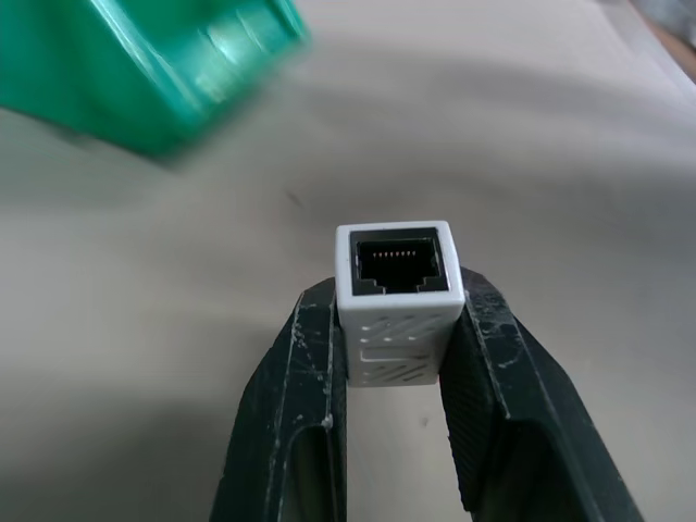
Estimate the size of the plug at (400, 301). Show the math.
Real span: about 3.3 cm
Edge pixels: (396, 222), (405, 383)
Apparent span = sqrt((405 - 396)^2 + (383 - 222)^2) = 161 px
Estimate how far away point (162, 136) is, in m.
0.17
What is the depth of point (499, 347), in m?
0.07
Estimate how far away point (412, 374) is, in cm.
8.7
